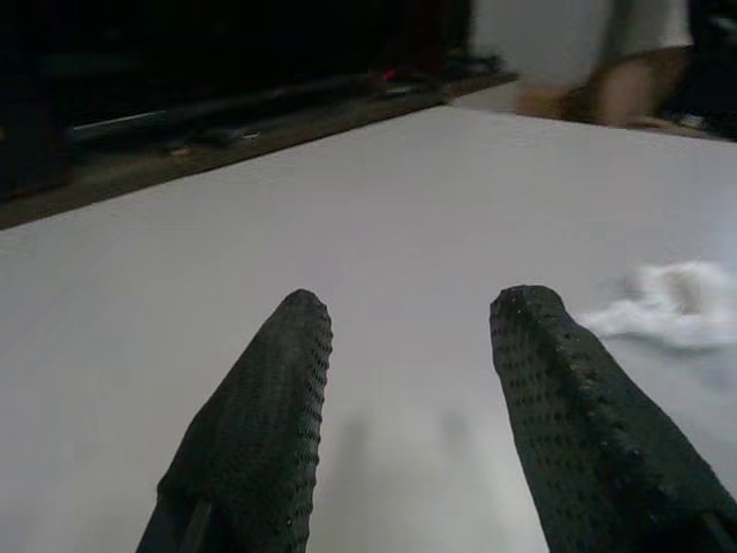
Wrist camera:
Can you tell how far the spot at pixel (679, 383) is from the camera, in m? approximately 0.235m
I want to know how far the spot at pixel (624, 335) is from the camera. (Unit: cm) approximately 26.7cm
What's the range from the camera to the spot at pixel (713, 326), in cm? approximately 26.7cm
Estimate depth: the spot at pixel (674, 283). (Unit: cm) approximately 30.0cm
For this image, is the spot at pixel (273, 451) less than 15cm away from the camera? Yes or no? yes
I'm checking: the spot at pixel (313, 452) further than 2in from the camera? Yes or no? yes
